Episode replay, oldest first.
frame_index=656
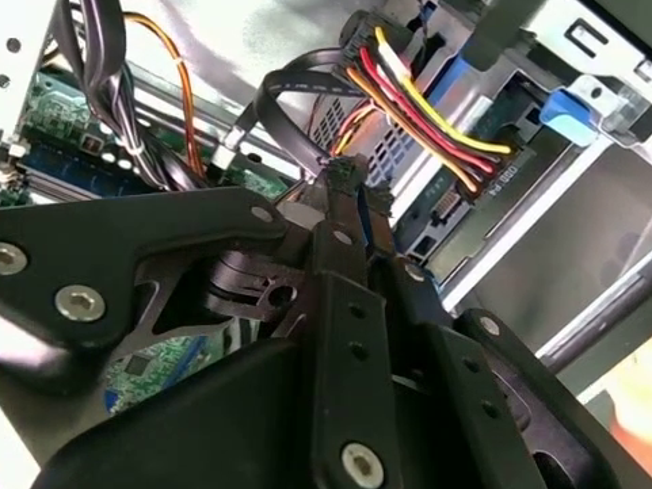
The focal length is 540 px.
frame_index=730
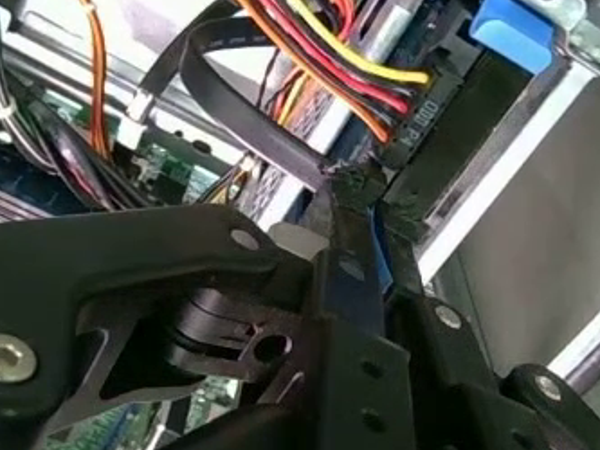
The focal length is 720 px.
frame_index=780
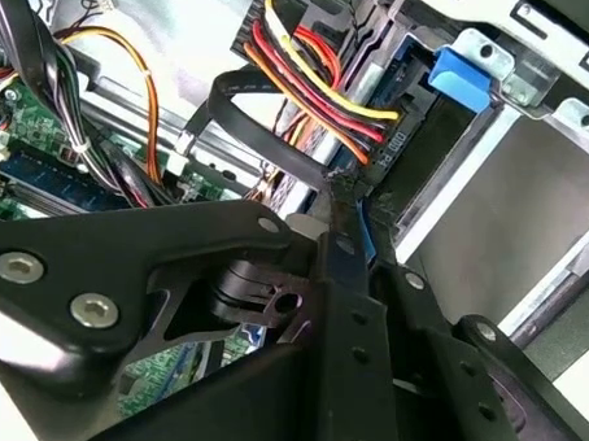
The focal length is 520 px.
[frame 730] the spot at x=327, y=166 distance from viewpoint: 16.3 cm.
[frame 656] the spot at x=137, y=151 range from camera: 22.6 cm.
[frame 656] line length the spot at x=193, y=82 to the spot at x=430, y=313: 23.2 cm.
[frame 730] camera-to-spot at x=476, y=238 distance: 30.5 cm.
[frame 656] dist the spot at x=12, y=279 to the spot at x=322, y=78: 19.9 cm.
